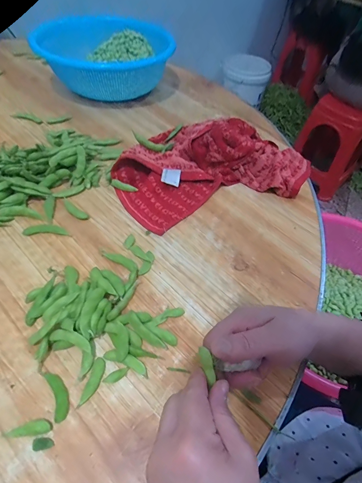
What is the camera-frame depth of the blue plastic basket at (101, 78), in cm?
64.0
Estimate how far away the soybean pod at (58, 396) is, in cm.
26.7
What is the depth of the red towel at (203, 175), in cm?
45.5
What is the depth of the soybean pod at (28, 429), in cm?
24.8
